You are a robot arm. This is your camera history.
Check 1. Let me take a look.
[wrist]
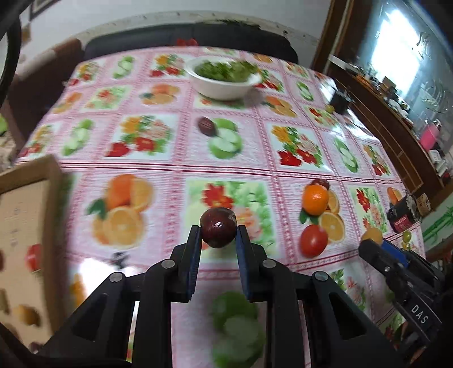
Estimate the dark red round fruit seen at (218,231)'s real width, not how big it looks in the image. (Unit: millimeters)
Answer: 24 millimetres.
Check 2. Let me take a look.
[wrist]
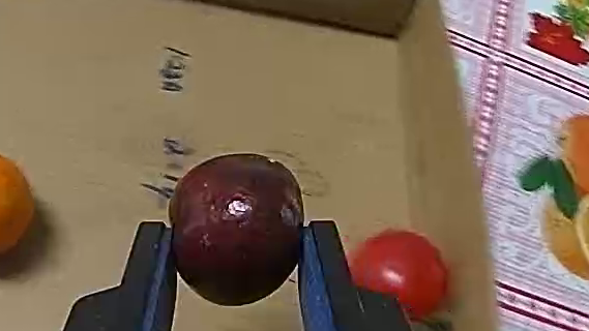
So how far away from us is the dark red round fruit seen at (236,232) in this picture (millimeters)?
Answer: 111 millimetres.
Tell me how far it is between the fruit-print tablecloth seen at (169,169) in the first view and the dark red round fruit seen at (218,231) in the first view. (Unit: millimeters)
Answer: 120 millimetres.
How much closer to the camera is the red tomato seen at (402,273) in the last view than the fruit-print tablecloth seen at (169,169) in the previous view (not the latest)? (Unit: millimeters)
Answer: 28 millimetres.
